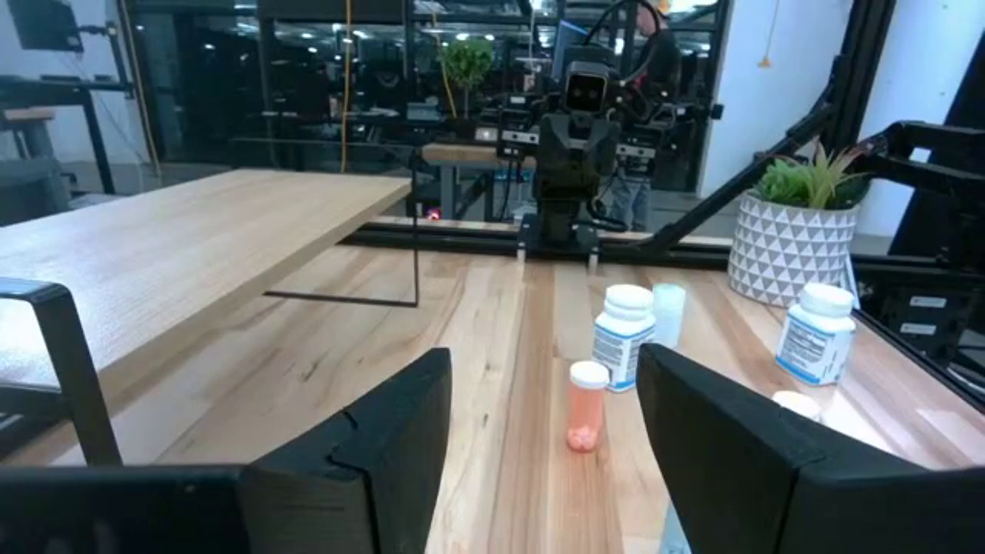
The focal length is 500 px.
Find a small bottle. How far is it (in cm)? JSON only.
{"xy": [590, 374], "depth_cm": 33.9}
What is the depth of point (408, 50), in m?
3.090
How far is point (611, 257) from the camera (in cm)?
75.0
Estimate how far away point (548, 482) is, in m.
0.328
